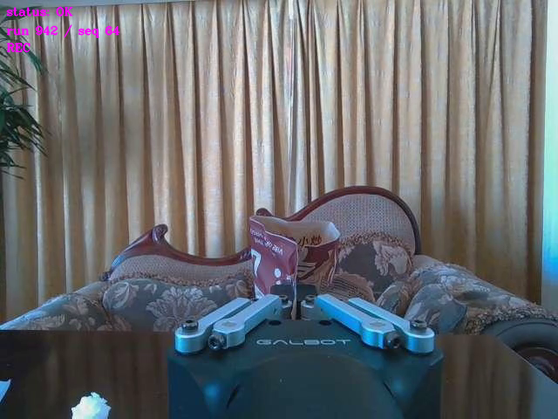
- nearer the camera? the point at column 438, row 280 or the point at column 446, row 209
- the point at column 438, row 280
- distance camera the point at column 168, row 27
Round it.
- 2.3m
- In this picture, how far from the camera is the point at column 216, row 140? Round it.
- 2.3m
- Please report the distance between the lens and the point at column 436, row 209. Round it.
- 2.3m
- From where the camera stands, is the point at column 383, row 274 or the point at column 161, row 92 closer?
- the point at column 383, row 274
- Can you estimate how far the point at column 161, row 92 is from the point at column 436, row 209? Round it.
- 2.0m
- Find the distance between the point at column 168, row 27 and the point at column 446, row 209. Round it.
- 2.3m
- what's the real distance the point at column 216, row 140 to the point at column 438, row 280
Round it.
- 1.6m
